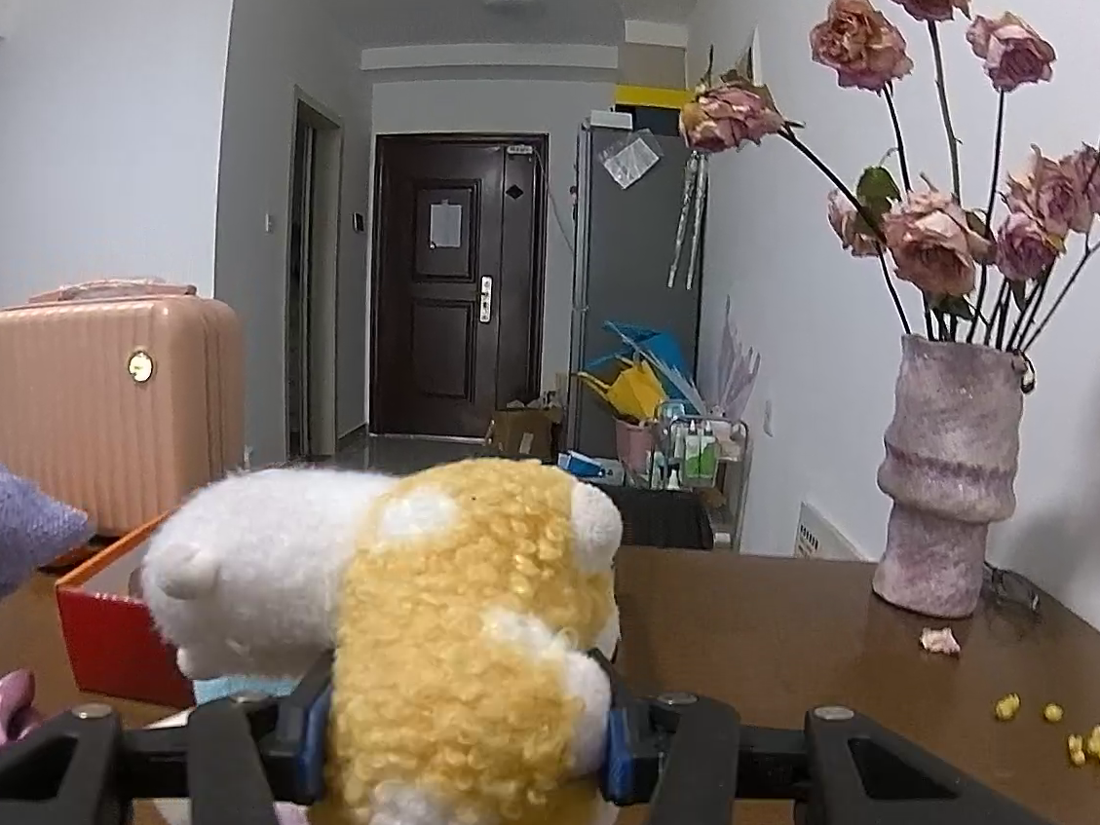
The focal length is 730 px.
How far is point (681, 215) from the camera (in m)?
2.846
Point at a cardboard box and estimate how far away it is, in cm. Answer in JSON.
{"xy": [118, 655], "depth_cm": 38.9}
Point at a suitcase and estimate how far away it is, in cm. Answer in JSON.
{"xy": [107, 392], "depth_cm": 61.1}
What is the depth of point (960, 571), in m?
0.525
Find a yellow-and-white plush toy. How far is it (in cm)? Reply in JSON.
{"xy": [470, 699], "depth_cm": 10.1}
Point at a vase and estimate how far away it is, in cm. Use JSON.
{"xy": [951, 439], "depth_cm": 50.0}
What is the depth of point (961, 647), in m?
0.481
